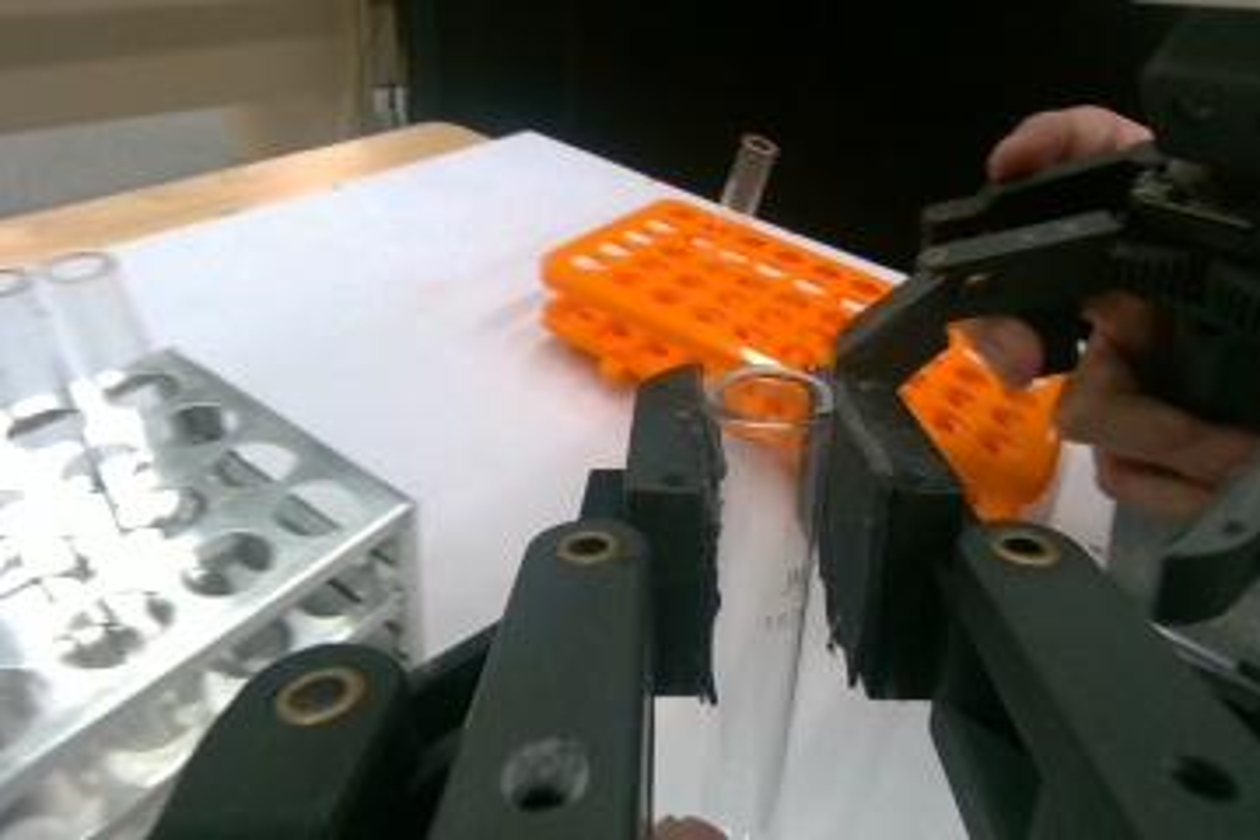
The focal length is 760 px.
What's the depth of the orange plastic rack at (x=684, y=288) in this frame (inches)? 14.2in
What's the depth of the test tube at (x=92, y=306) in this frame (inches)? 7.3in
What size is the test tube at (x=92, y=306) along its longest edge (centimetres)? 3.0cm
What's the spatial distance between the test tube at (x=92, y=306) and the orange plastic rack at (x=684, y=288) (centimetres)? 23.0cm
